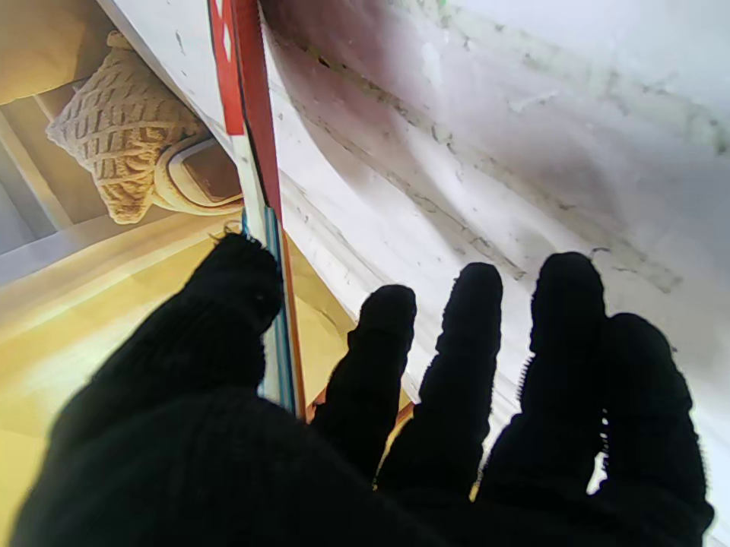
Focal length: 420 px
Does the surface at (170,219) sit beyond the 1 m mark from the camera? No
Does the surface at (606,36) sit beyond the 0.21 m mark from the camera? No
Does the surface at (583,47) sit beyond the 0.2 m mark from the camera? No
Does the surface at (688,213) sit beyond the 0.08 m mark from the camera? Yes
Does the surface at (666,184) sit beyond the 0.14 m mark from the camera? No
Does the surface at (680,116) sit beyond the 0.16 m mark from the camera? No
